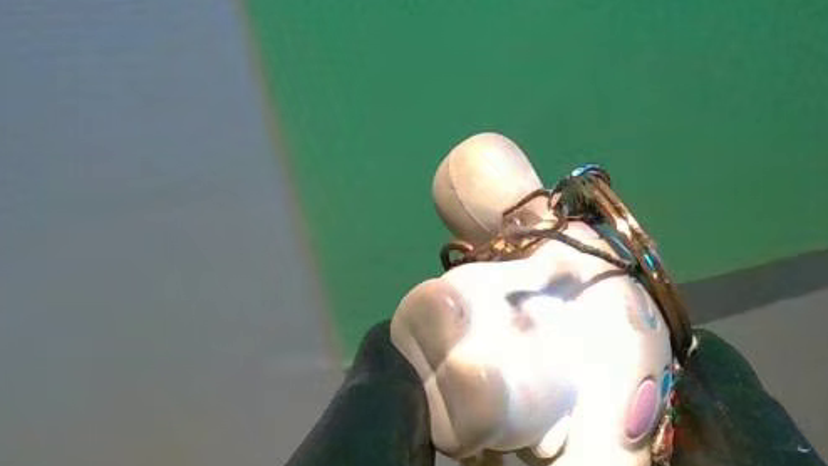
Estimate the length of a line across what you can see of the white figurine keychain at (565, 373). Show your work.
True size ≈ 3.6 cm
Edge pixels: (393, 322), (671, 405)
Size in the image = √((671 − 393)² + (405 − 322)²) = 290 px
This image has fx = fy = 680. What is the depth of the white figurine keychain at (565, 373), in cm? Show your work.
Depth = focal length × true size ÷ size in the image = 680 × 3.6 ÷ 290 = 8.4 cm
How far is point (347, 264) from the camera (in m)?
0.329
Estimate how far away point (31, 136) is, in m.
0.267
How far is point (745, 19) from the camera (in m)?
0.308
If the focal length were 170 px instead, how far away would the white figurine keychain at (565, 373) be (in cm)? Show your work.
Depth = focal length × true size ÷ size in the image = 170 × 3.6 ÷ 290 = 2.1 cm
